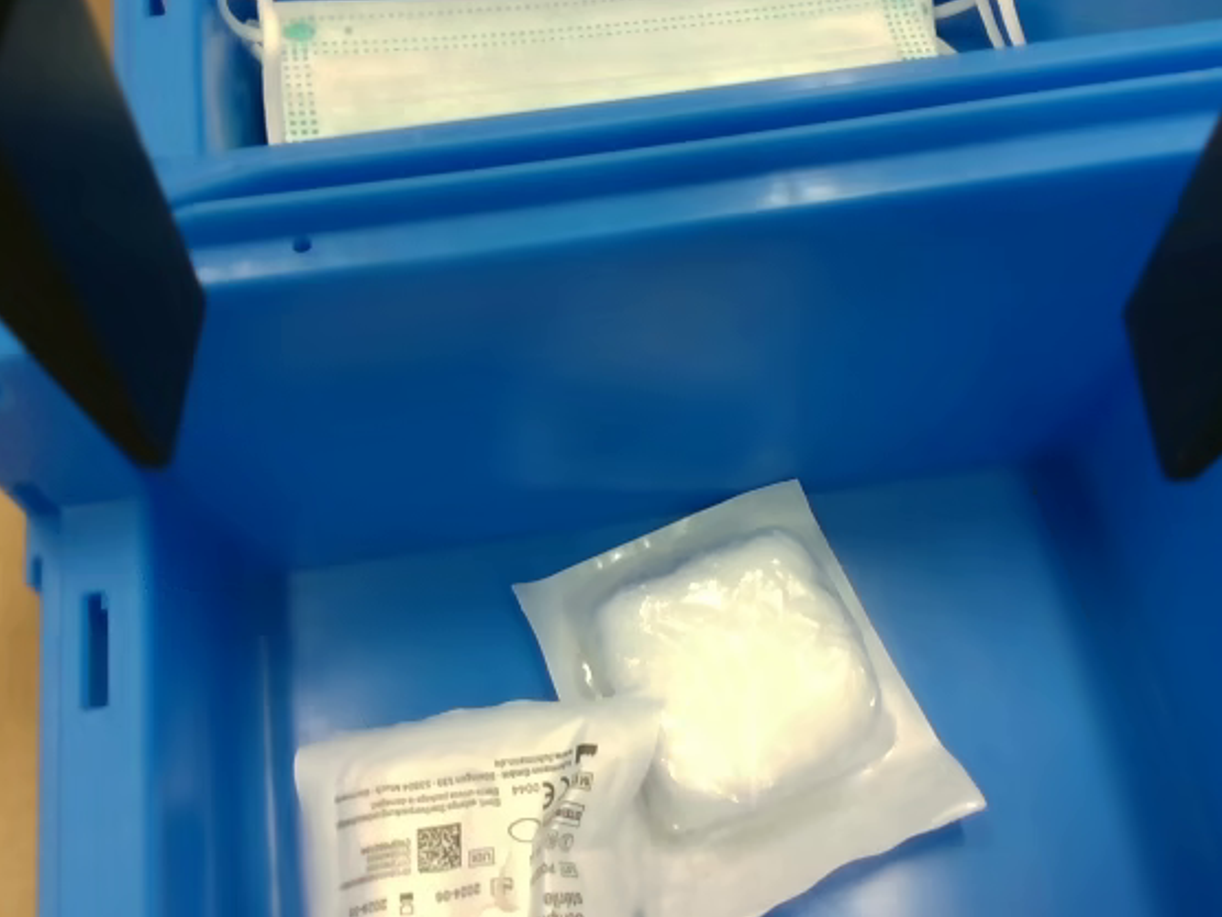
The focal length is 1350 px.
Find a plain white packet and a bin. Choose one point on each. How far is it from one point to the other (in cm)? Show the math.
Plain white packet: at (803, 761), depth ≈ 27.0 cm
Bin: at (467, 381), depth ≈ 24.7 cm
Difference in the image plane ≈ 9.8 cm
Depth difference = 27.0 - 24.7 = 2.3 cm
Straight-line distance = √(difference in the image plane² + depth difference²) = √(9.8² + 2.3²) = 10.1 cm
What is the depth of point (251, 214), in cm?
21.0
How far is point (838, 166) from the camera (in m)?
0.221
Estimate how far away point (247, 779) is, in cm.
27.9
